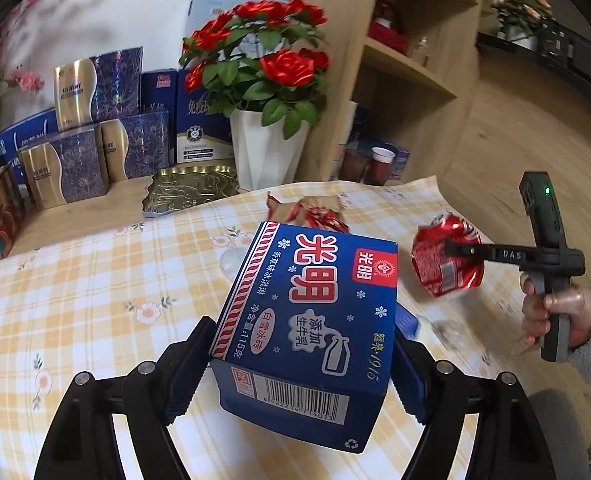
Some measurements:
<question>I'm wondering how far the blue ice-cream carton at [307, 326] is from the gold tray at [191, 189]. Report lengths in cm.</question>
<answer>50.6 cm</answer>
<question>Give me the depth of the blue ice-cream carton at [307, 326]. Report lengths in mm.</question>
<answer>88 mm</answer>
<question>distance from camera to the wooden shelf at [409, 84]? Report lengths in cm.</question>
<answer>66.2 cm</answer>
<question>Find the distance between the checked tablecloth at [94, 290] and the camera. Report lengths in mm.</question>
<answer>234 mm</answer>
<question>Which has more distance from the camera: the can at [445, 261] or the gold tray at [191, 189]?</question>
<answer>the gold tray</answer>
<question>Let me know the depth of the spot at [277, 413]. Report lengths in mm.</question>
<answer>84 mm</answer>
